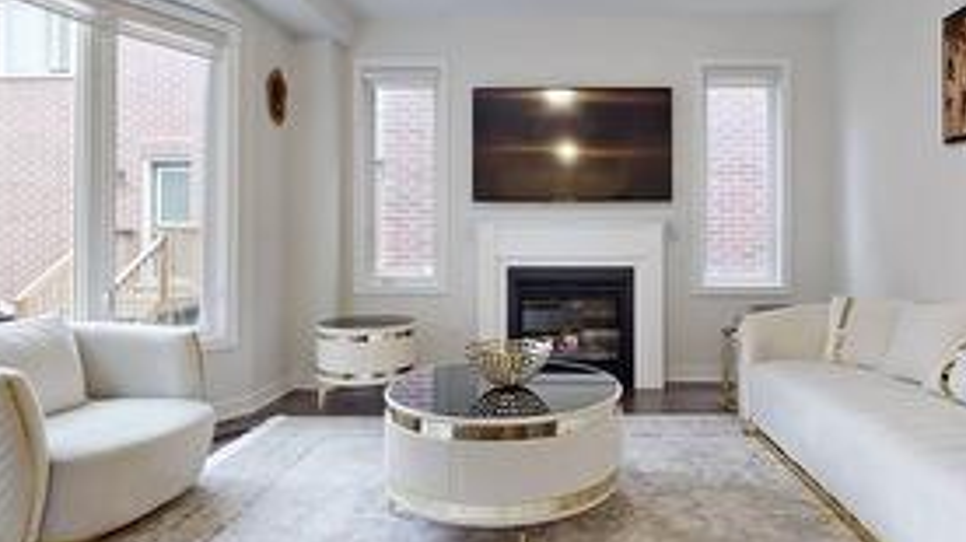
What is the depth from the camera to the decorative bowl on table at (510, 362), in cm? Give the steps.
Edge pixels: (466, 352), (552, 351)
Actual size across the line of sight ≈ 34.2 cm
Size in pixels = √((552 - 466)² + (352 - 351)²) = 86 px
Focal length ≈ 700 px
Distance from the camera = focal length × actual size / size in pixels = 700 × 34.2 / 86 = 278.4 cm
